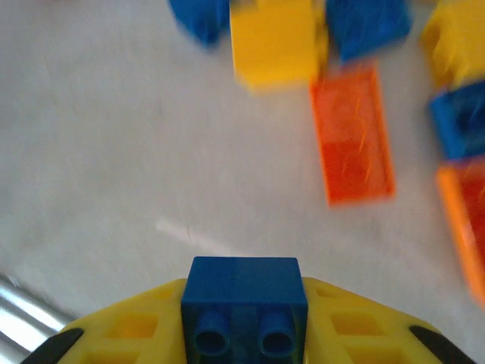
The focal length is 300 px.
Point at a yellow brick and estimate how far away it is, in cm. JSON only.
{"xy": [276, 38], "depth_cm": 13.4}
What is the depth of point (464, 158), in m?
0.122
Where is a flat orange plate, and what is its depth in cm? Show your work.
Position in the image: (352, 133)
Edge pixels: (342, 71), (362, 201)
Size in the image = sqrt((362 - 342)^2 + (201 - 71)^2) = 132 px
True size: about 6.3 cm
Distance = focal length * true size / size in the image = 300 * 6.3 / 132 = 14.3 cm
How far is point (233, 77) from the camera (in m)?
0.174
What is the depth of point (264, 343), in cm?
6.9
